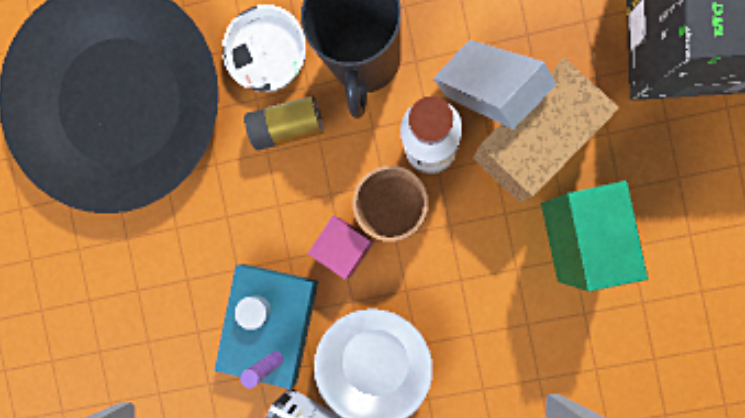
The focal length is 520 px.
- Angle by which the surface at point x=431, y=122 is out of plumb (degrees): 90°
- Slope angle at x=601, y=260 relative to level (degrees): 0°
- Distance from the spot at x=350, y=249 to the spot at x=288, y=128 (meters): 0.11 meters
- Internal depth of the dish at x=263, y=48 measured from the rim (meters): 0.01 meters
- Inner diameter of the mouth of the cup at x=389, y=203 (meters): 0.05 meters
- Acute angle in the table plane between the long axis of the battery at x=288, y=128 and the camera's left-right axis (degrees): 13°
